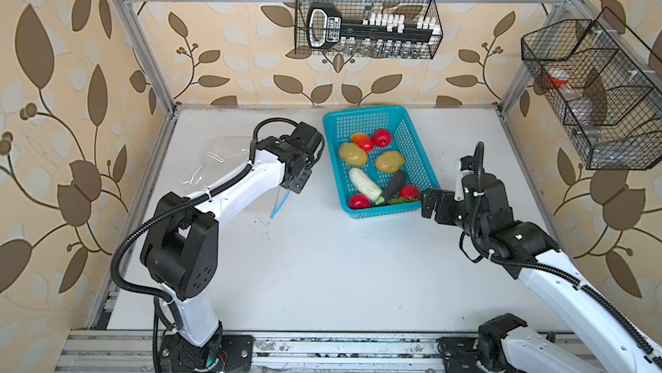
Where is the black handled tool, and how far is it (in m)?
(326, 26), 0.847 m
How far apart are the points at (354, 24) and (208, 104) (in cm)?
65.5
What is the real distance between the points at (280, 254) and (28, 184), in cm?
56.2
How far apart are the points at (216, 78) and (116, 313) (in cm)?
71.9
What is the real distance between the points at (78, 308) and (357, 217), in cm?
69.7
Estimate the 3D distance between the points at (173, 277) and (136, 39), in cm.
80.4
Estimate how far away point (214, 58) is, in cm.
111.1
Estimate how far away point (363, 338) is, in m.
0.78
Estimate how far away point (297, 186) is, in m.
0.81
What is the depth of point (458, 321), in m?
0.80
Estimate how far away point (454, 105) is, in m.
1.26
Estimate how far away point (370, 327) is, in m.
0.79
